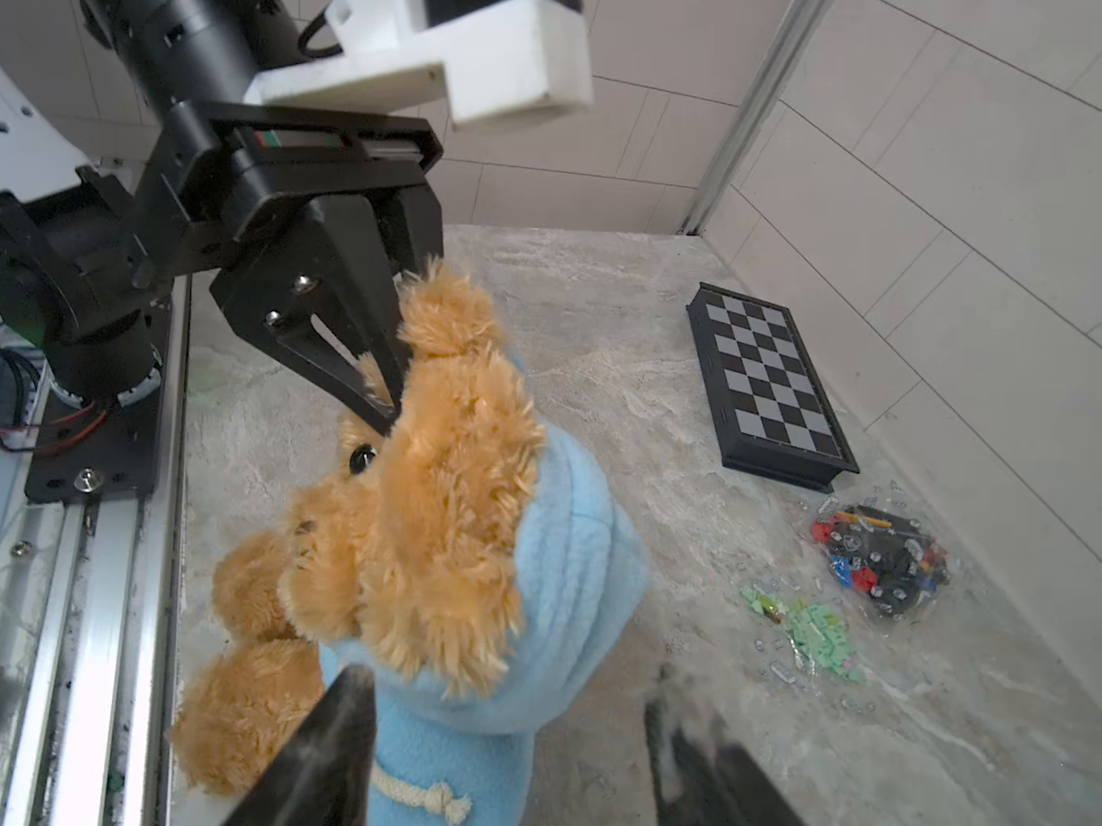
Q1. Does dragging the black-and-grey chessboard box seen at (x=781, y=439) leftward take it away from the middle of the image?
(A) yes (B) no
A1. B

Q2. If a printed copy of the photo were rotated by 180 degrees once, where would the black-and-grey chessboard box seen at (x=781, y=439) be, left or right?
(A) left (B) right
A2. A

